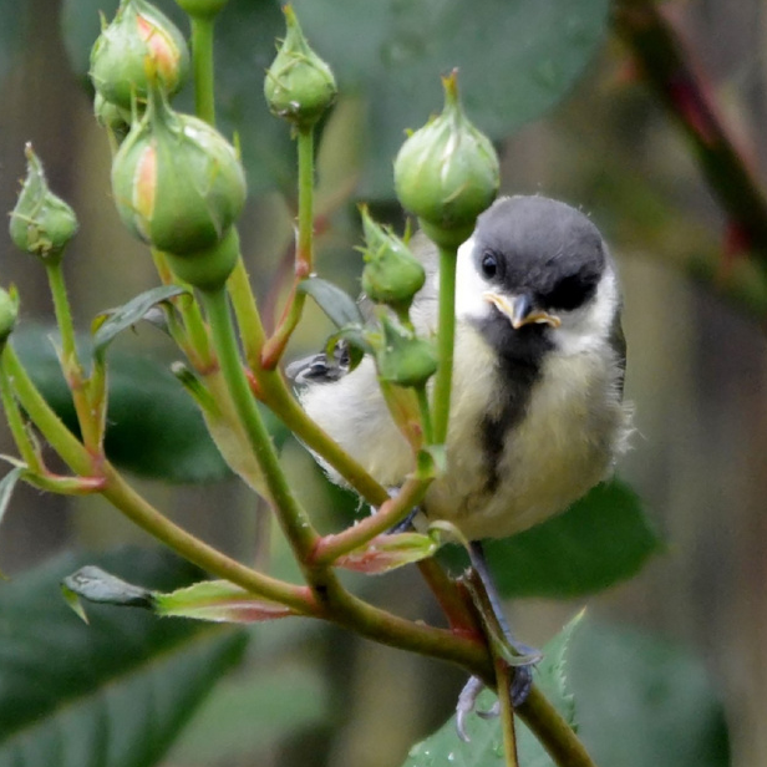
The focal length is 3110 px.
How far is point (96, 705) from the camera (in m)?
0.454
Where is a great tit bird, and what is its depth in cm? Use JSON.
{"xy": [504, 375], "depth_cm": 52.1}
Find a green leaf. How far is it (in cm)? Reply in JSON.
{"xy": [6, 734], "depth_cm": 44.7}
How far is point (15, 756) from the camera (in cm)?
44.6
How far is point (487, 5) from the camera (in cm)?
47.1
